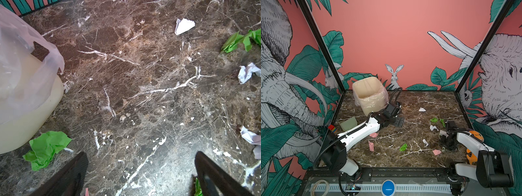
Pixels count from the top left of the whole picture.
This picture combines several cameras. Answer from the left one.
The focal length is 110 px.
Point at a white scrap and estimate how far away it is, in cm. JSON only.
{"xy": [248, 72], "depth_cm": 25.9}
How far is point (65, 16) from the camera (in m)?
0.315
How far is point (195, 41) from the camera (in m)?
0.302
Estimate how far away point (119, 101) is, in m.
0.264
